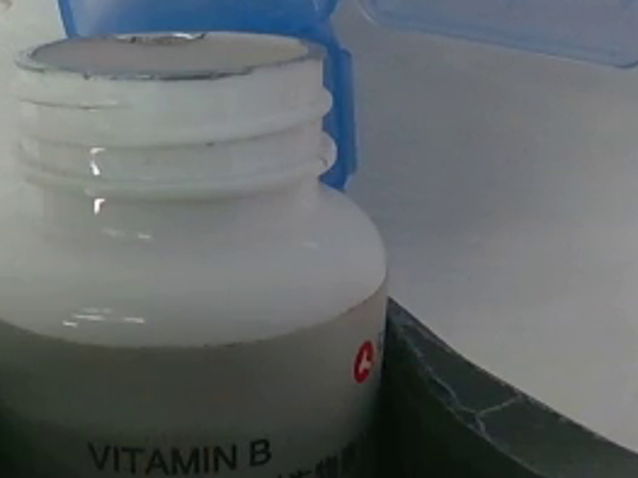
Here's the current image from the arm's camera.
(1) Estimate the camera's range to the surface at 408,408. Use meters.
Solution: ~0.106 m
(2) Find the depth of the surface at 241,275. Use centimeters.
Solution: ~9.4 cm
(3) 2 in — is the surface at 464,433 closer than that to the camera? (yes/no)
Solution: no
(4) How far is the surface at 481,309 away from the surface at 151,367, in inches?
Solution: ~4.6 in
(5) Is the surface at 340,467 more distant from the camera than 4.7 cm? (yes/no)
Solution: yes
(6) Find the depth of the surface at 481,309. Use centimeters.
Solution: ~19.7 cm
